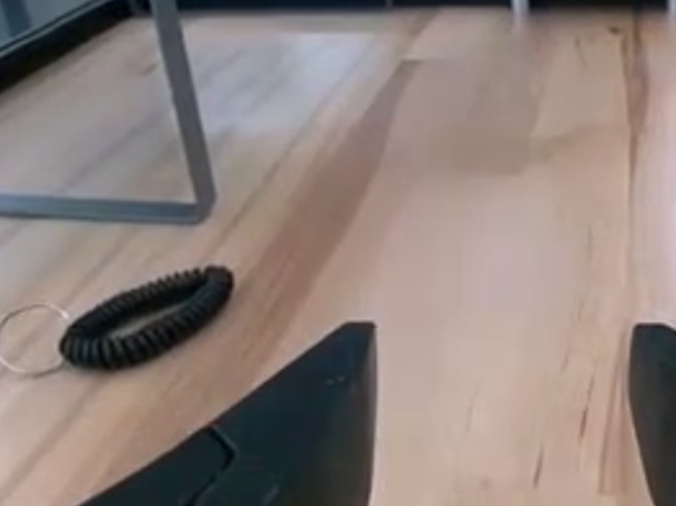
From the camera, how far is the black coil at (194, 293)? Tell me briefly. 0.301 m, roughly.
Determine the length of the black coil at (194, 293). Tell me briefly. Best guess, 0.060 m.
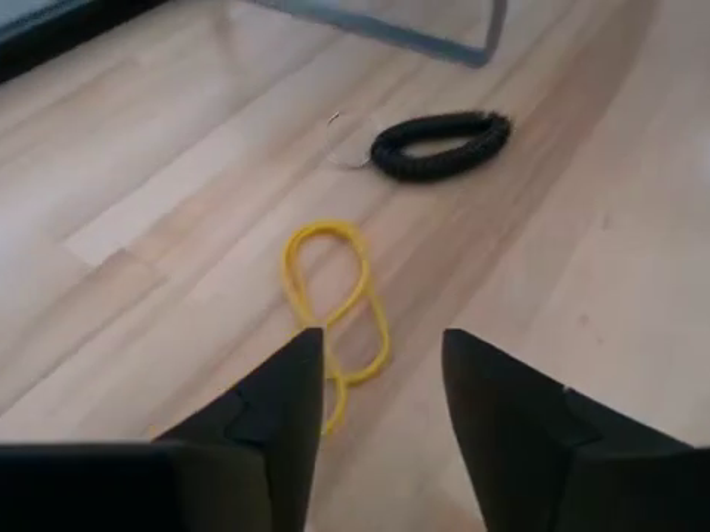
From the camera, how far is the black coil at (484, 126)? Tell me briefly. 0.205 m, roughly.
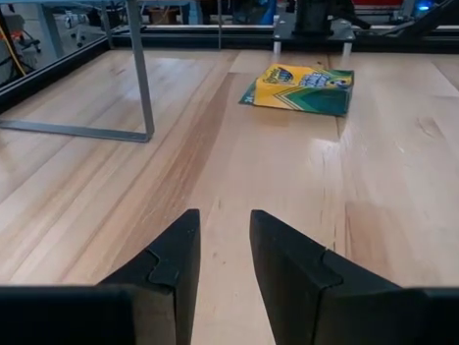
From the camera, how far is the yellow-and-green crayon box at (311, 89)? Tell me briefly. 0.331 m, roughly.
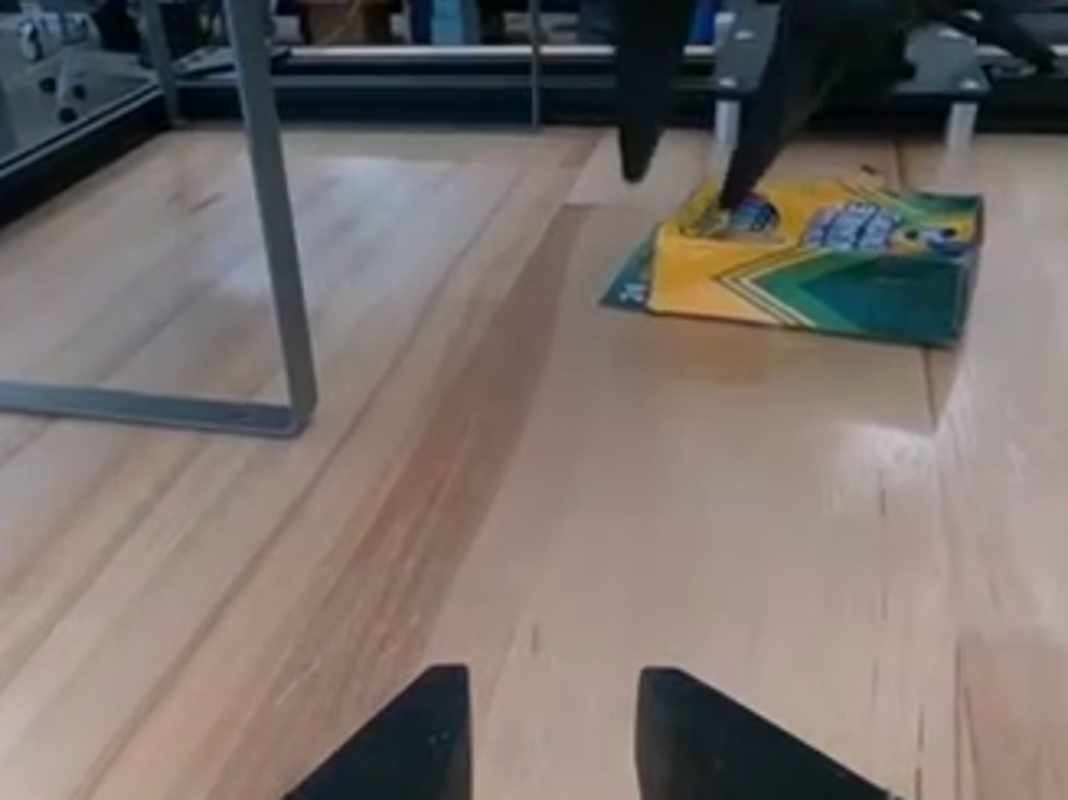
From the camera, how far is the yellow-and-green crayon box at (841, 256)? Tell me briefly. 0.335 m, roughly.
